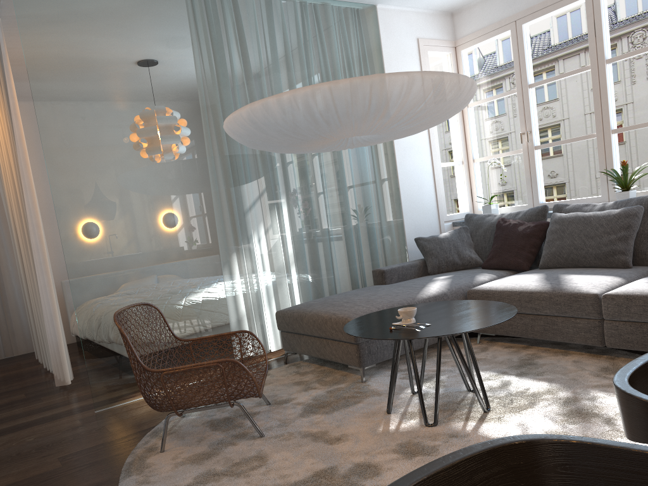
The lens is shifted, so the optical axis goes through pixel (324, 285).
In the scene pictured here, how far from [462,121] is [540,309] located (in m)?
2.73

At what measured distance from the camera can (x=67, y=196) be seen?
3514mm

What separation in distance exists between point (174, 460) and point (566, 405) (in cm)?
185

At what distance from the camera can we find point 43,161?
639 centimetres

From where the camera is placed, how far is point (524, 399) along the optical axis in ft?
9.04

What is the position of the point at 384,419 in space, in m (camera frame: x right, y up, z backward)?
(0.30, -0.66, -2.76)

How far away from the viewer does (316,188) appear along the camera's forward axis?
4.56 meters

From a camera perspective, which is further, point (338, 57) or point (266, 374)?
point (338, 57)

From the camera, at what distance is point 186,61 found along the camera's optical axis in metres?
3.93

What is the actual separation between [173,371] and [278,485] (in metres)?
0.75

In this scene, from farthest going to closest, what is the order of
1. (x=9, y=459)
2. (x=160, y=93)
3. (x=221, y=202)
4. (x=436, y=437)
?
(x=221, y=202)
(x=160, y=93)
(x=9, y=459)
(x=436, y=437)

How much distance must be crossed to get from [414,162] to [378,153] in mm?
433

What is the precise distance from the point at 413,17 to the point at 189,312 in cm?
339

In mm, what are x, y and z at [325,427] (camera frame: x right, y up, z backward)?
(8, -702, -2758)

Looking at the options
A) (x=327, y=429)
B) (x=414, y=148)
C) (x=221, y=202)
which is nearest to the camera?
(x=327, y=429)

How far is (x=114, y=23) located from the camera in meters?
3.65

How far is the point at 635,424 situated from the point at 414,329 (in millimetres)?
1613

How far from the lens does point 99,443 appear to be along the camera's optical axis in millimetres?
3043

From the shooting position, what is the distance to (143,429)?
3156mm

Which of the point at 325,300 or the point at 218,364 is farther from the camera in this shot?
the point at 325,300

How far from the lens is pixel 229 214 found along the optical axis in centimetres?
414

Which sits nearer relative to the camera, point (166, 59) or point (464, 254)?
point (166, 59)

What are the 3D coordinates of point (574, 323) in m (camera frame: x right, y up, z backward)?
(1.45, -0.22, -3.24)
